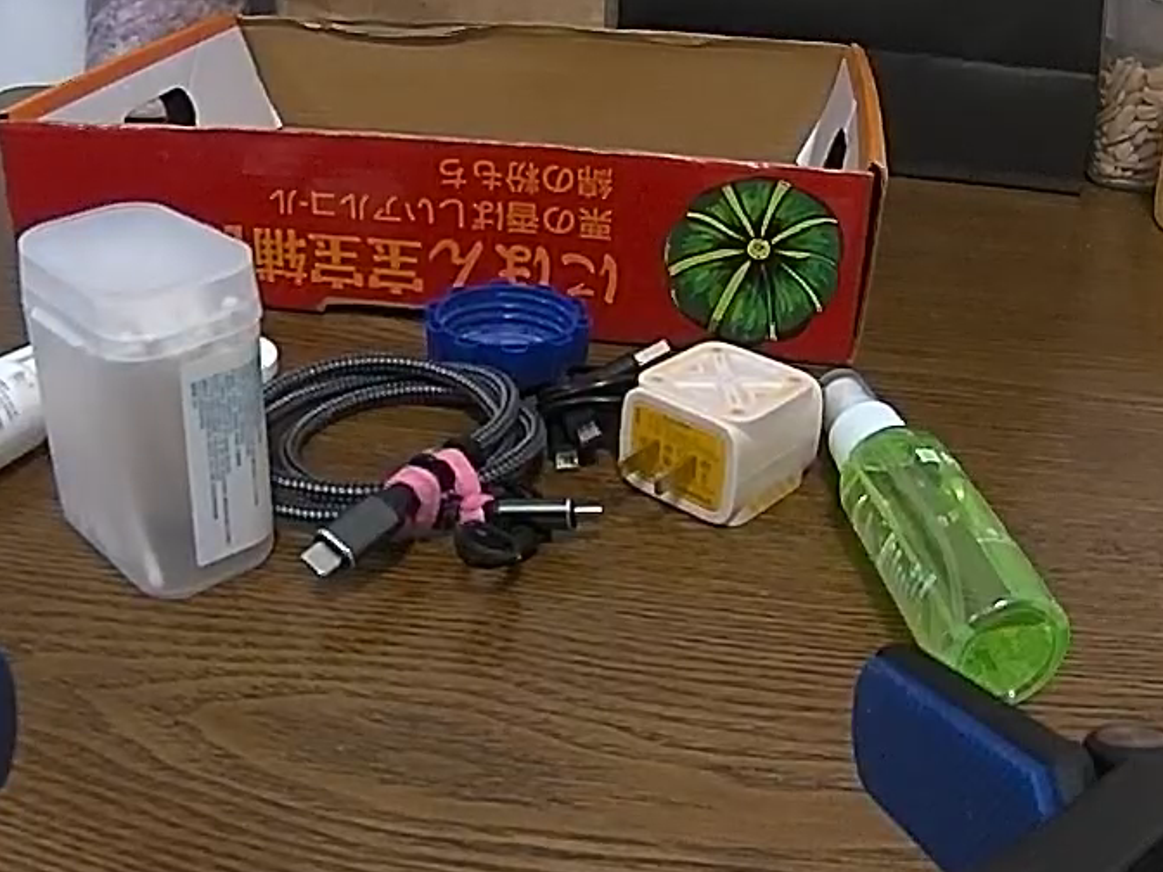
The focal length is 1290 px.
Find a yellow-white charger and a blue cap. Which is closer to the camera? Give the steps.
Yellow-white charger: at (717, 431), depth: about 33.1 cm
Blue cap: at (507, 327), depth: about 42.4 cm
Comparison: 33.1 < 42.4
Answer: yellow-white charger
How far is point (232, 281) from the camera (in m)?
0.30
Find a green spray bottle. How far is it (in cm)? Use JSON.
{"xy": [947, 554], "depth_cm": 27.7}
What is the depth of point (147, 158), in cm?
46.7
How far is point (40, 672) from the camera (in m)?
0.29
